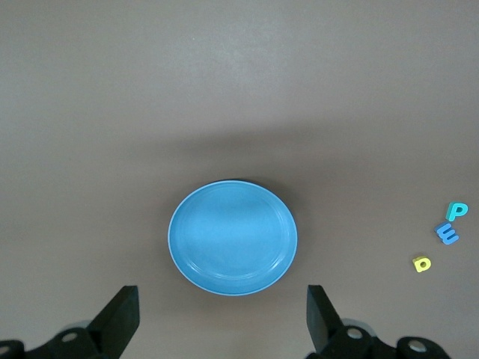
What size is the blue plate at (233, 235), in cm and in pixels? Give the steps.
True size ≈ 19.5 cm
Edges: (168, 237), (296, 237)
Size in pixels = 296 - 168 = 128 px
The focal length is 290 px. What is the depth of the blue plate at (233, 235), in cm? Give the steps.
Distance from the camera = focal length · true size / size in pixels = 290 · 19.5 / 128 = 44.2 cm
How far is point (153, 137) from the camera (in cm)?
42.2
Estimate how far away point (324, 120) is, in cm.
41.4
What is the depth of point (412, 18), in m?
0.376
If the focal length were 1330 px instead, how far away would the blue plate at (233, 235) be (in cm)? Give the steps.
Distance from the camera = focal length · true size / size in pixels = 1330 · 19.5 / 128 = 202.6 cm
